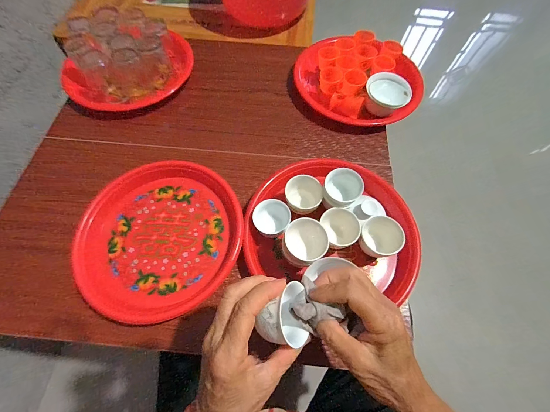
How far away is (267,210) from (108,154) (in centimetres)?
30.8

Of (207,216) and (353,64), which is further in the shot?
(353,64)

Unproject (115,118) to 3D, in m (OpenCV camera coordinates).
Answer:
(-0.312, -0.171, 0.488)

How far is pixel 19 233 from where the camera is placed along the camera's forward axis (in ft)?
1.270

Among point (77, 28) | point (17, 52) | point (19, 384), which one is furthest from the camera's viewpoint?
point (19, 384)

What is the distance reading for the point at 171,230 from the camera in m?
0.386

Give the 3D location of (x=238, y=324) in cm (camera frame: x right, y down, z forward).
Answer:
(-2.8, 9.2, 19.3)

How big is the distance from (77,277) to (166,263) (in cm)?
11.3

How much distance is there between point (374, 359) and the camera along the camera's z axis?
0.201 metres

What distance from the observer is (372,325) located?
0.201m

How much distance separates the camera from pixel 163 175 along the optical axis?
414 millimetres

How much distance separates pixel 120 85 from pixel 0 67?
0.289 meters

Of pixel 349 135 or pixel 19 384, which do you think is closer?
pixel 349 135

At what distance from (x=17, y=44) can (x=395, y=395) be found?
3.069ft

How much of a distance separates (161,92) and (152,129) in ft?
0.333

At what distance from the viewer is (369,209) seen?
0.381 metres

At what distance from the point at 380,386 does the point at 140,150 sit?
487 mm

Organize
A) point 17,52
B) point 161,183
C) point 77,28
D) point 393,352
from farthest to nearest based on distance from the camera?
1. point 17,52
2. point 77,28
3. point 161,183
4. point 393,352

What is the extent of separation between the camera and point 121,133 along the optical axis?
1.534 feet

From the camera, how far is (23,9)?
0.575m

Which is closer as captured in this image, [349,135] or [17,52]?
[349,135]

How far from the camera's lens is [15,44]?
0.565 metres

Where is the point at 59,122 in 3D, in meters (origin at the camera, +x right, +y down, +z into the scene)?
(-0.409, -0.158, 0.473)
